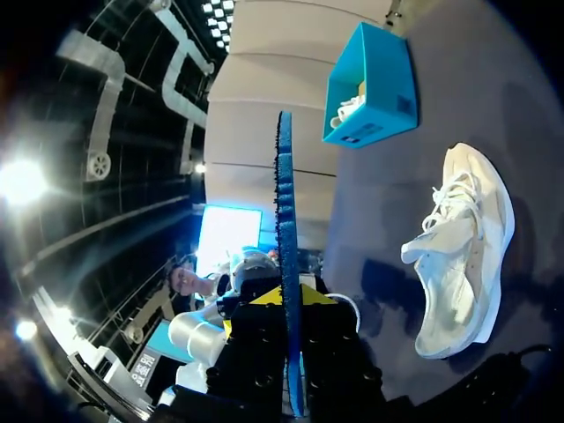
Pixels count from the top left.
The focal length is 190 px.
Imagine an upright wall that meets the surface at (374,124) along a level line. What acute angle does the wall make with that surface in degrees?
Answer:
1°
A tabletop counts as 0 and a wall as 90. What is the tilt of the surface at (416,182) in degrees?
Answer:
0°
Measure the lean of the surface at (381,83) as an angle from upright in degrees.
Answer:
0°
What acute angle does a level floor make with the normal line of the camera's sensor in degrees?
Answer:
2°
